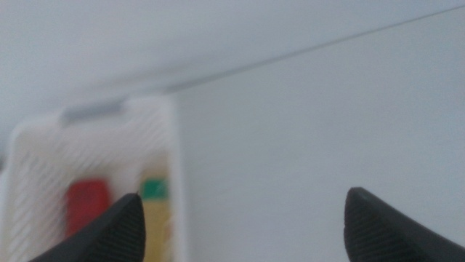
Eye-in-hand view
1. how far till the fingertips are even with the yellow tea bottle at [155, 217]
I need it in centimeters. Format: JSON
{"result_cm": 27.0}
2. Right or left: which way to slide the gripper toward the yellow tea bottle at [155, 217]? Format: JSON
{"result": "left"}
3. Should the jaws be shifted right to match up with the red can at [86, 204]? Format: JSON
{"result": false}
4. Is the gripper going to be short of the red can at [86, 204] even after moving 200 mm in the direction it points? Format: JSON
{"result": true}
